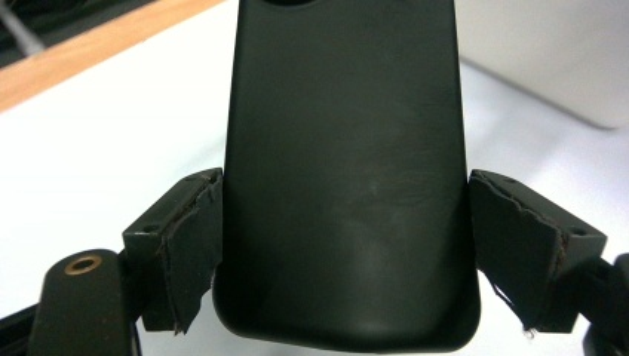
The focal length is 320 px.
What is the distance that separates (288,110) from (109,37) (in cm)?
35.5

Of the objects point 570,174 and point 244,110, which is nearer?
point 244,110

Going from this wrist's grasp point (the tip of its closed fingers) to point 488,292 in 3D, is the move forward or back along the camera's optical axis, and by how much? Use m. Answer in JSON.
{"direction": "forward", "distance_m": 0.065}

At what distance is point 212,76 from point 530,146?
262 mm

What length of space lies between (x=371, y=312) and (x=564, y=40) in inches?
9.77

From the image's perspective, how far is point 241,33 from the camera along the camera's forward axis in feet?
0.353

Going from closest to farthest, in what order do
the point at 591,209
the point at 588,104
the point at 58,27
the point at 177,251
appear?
the point at 177,251 < the point at 591,209 < the point at 588,104 < the point at 58,27

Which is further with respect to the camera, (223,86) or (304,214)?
(223,86)

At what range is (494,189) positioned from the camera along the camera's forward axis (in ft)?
0.277

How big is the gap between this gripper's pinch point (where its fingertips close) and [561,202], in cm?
18.3

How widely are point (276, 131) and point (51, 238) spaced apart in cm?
19.0

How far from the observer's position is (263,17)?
0.107m

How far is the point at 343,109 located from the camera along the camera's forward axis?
0.324 feet

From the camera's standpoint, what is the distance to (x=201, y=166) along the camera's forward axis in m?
0.229

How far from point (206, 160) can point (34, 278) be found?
119 mm

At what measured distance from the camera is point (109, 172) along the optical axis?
0.743 ft

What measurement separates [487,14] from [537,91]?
0.075 metres

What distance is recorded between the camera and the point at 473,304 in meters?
0.088

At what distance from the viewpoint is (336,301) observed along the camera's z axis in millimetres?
89

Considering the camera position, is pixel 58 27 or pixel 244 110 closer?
pixel 244 110

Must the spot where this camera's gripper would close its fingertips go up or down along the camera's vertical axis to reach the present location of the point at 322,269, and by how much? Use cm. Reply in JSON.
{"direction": "down", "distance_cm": 1.8}

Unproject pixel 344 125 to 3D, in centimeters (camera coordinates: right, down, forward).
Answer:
(0.9, -1.6, 9.8)

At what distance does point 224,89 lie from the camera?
0.273 meters

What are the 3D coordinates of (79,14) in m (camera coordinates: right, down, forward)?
(-1.087, -0.760, 1.477)

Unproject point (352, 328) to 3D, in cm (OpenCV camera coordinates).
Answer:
(1.0, 4.0, 8.6)

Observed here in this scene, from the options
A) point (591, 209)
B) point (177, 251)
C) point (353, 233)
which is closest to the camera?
point (177, 251)

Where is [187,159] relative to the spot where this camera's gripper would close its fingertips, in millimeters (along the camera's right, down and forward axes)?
(-101, -21, 118)
